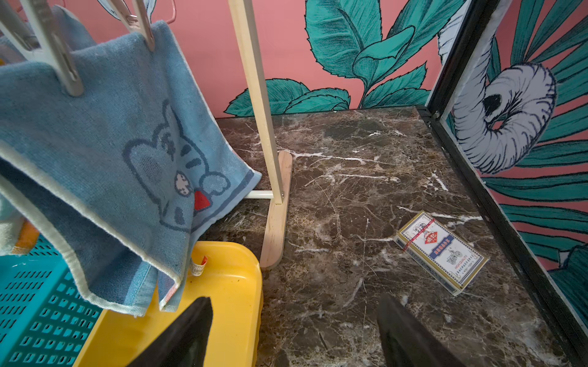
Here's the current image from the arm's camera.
**Under 14 cm from my fingertips to the small printed box at 452,261? Reply YES or NO.**
NO

**What move do the gripper fingers need, in their own frame, to reach the basket at 47,319, in centimetres? Round it.**
left: 23 cm, down: 10 cm and forward: 6 cm

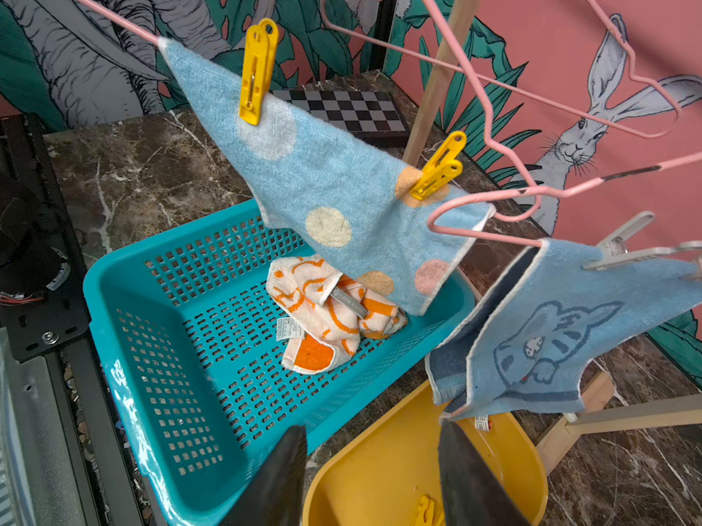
**Under 20 cm from my fingertips to the orange-patterned towel at 303,280? Reply YES or NO.**
NO

**What move do the gripper fingers need, in their own frame, to reach the clothespin at 444,167, in centimetres? Round it.**
right: 5 cm, up: 6 cm and forward: 15 cm

